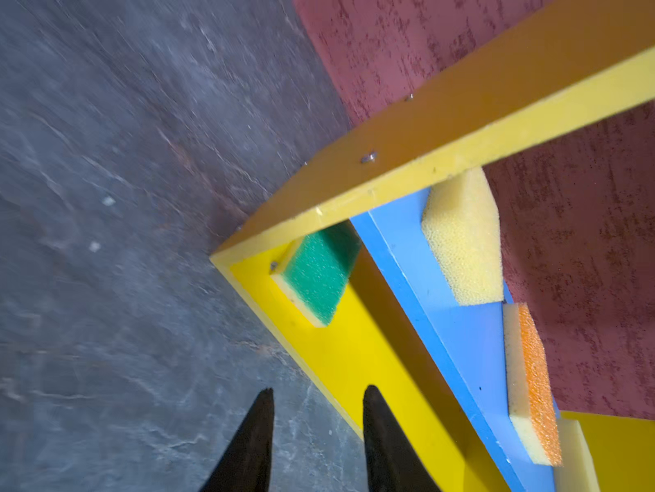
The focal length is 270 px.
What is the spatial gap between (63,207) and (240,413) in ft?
0.57

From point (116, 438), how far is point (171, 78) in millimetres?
243

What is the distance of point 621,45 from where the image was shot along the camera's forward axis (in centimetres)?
8.6

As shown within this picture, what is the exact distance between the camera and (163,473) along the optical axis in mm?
165

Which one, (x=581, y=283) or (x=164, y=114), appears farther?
(x=581, y=283)

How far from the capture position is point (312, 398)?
0.27m

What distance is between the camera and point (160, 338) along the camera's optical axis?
18.0 cm

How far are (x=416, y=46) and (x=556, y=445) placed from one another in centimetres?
45.4

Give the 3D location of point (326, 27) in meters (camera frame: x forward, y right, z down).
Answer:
(0.425, -0.002, -0.316)

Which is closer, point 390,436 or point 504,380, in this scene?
point 390,436

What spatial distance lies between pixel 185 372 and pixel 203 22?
297 millimetres

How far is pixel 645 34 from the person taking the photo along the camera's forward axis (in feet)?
0.27

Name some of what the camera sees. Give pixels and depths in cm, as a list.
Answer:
- bright green sponge (318, 273): 26.2 cm

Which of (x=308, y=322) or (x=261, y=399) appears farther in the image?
(x=308, y=322)

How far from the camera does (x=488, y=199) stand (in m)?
0.23

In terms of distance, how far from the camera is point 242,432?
0.241 ft

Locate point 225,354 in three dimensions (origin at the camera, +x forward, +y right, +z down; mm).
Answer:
(210, -78, 78)

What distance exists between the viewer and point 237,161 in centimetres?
25.9
